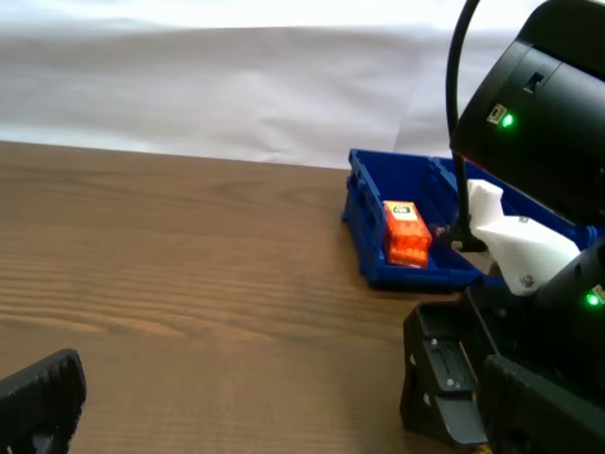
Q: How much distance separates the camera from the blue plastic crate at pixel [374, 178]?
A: Approx. 49.0 cm
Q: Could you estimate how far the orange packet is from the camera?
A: Approx. 40.2 cm
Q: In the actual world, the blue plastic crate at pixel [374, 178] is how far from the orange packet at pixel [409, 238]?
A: Approx. 11.4 cm
